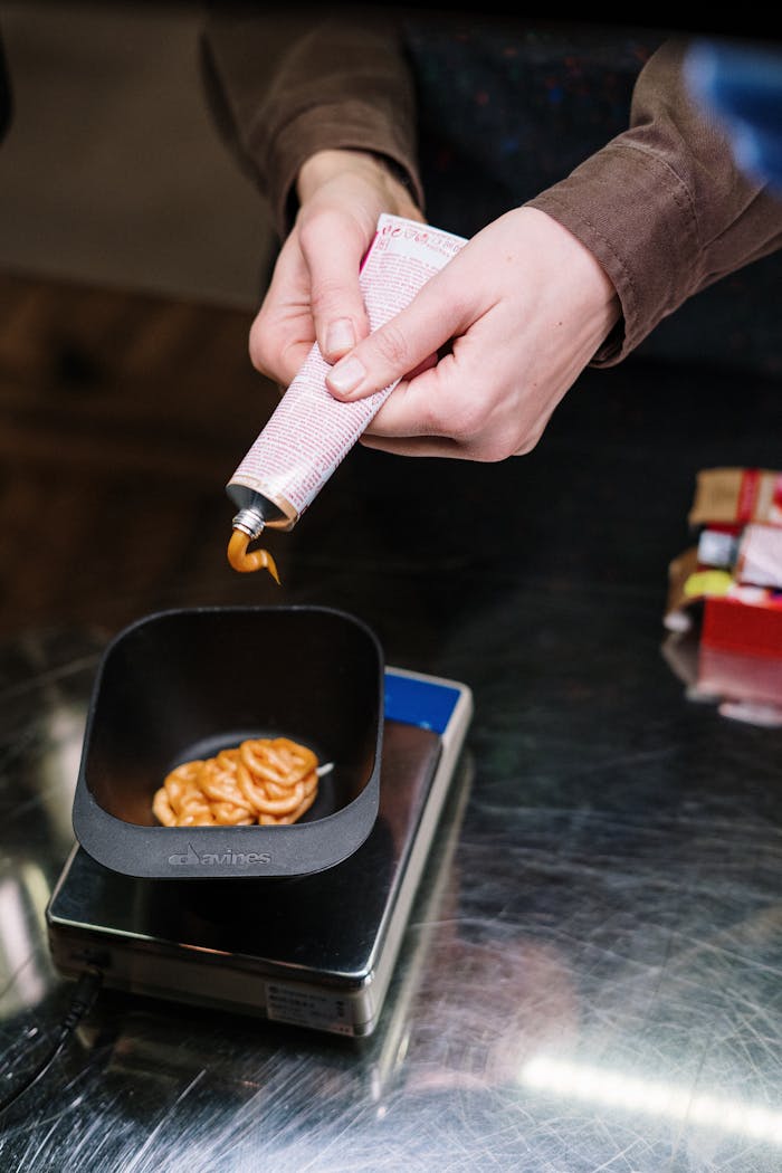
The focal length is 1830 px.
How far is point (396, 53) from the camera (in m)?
0.796
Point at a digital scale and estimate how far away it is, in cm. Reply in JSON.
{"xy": [282, 917], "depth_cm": 73.5}
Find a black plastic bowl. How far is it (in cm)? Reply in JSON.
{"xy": [220, 709], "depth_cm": 81.5}
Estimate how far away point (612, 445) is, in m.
1.033
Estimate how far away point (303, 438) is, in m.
0.653
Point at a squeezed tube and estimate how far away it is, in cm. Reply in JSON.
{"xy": [311, 401], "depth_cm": 66.3}
